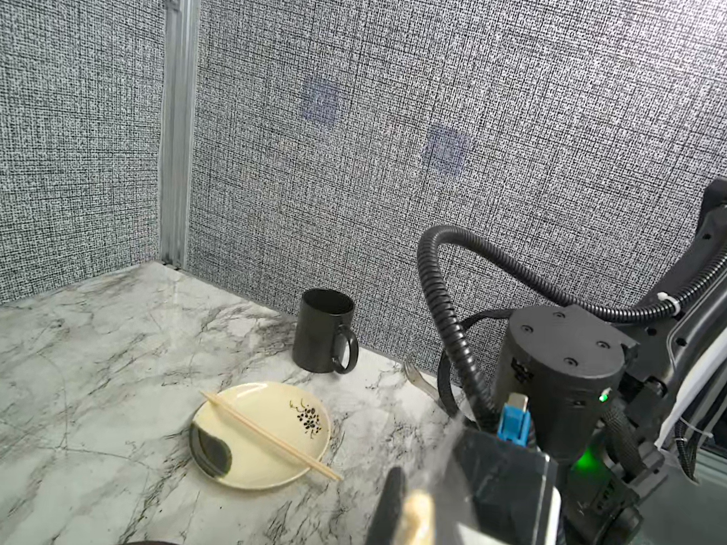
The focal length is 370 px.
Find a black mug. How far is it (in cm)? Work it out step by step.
Location: (323, 333)
Edge pixels: (296, 327), (355, 335)
Apparent size = √((355 − 296)² + (335 − 327)²) = 60 px
Real size ≈ 8.4 cm
Depth = focal length × real size ÷ apparent size = 370 × 8.4 ÷ 60 = 51.8 cm
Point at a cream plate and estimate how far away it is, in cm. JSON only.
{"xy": [279, 407], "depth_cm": 45.9}
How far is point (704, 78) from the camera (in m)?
0.501
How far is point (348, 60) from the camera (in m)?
0.607
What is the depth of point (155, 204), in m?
0.715
